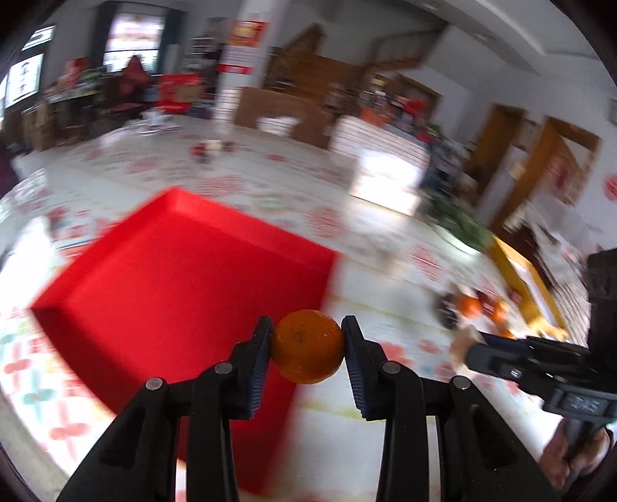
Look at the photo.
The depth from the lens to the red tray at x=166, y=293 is 0.19 metres.
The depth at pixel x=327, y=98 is 2.93 metres.
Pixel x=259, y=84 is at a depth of 2.16 metres.
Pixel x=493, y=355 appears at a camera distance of 0.12 metres.
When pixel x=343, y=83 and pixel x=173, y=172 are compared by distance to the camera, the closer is pixel x=173, y=172.
